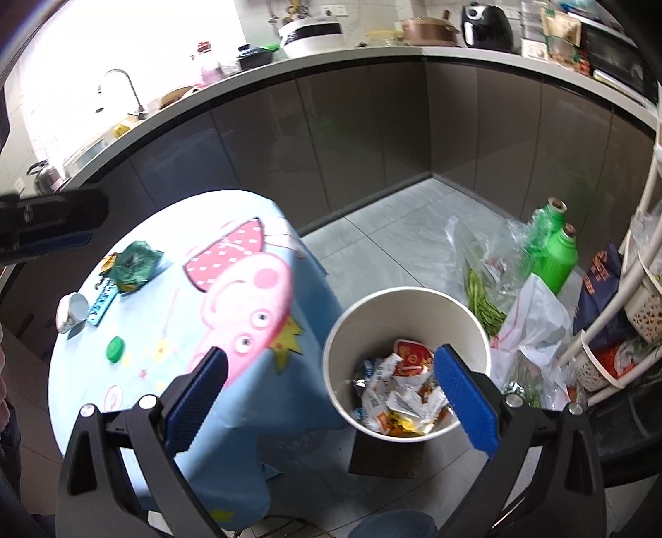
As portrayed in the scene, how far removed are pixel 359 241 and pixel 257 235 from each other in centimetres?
85.0

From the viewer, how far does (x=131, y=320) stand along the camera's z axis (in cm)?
26.4

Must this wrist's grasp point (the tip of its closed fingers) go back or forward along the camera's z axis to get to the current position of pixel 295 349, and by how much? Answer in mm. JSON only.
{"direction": "forward", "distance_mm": 99}

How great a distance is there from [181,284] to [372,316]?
0.858ft

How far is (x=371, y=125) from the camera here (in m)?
1.010

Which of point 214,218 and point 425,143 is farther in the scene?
point 425,143

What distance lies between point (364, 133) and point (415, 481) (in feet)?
4.299

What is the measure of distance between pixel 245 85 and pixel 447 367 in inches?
38.82

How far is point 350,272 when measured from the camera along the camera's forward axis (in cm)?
102.1

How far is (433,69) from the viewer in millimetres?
862

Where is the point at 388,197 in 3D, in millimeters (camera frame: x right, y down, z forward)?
(308, -426, 1317)

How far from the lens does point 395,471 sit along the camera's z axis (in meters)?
0.358

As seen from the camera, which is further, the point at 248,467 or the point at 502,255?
the point at 502,255

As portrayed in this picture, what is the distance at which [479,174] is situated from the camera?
1.049m

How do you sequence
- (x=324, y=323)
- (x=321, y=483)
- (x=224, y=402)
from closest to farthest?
(x=224, y=402) → (x=324, y=323) → (x=321, y=483)

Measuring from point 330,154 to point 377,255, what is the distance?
19.11 inches

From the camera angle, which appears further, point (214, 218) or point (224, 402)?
point (214, 218)

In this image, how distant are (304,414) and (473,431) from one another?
22.3cm

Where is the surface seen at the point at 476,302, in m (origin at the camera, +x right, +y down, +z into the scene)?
(0.481, 0.091, 0.751)

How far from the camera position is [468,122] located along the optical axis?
0.909m

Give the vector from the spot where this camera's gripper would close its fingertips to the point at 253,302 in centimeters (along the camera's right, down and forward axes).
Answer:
(-7.7, -1.1, 10.8)

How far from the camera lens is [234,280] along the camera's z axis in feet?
0.865

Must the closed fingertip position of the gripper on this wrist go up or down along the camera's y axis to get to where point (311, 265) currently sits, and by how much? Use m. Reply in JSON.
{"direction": "up", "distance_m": 0.050}

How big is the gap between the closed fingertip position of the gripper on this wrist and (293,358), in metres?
0.110

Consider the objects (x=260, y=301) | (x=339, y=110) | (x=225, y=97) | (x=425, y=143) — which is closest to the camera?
(x=260, y=301)

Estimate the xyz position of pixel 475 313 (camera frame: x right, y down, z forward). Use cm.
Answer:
(47.3, 12.6, 73.8)

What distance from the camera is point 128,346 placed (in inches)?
9.22
